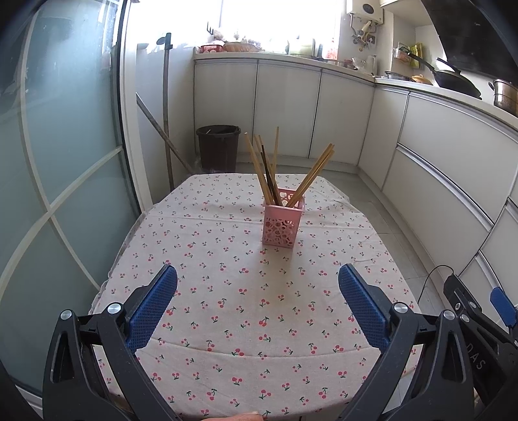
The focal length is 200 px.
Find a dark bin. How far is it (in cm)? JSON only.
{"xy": [218, 141], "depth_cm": 101.3}
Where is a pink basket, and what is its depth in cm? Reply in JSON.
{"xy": [281, 222], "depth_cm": 38.4}
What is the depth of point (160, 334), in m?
0.238
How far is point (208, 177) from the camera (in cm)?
65.4
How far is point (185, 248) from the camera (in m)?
0.393
